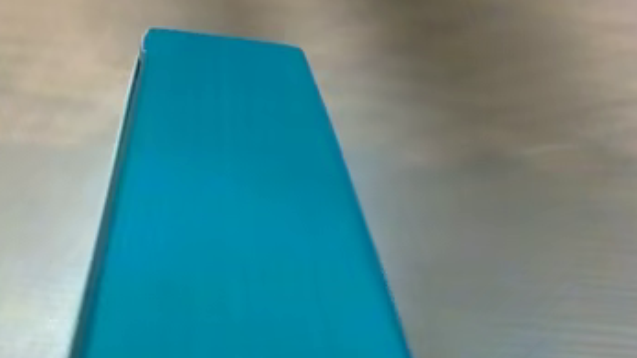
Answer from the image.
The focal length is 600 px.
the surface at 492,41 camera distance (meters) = 0.258
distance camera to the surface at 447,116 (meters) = 0.263
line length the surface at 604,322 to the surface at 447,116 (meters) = 0.120
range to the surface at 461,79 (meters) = 0.260
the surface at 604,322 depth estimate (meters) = 0.294
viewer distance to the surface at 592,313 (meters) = 0.293
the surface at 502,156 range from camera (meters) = 0.270
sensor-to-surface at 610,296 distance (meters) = 0.292
